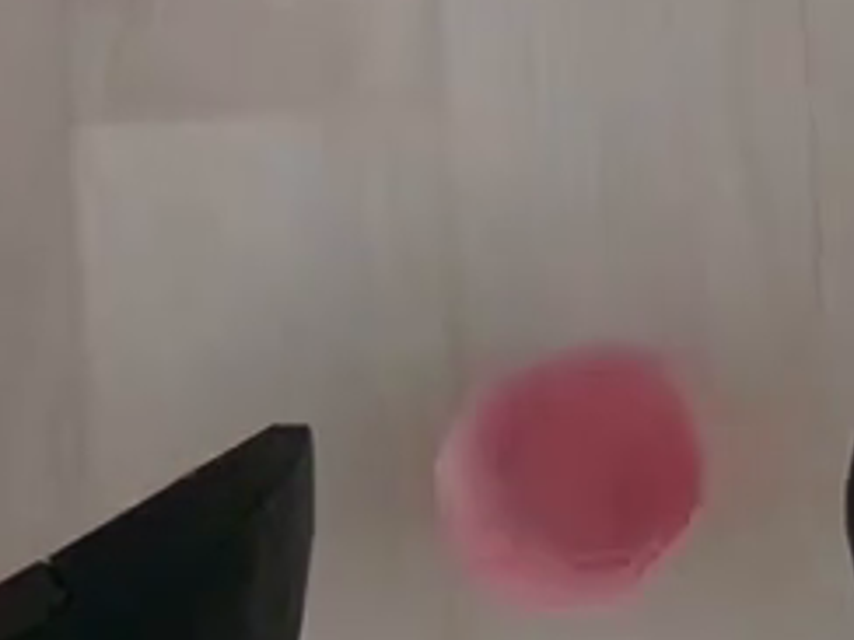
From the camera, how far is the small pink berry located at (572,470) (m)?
0.143

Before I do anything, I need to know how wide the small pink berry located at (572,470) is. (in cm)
3.4

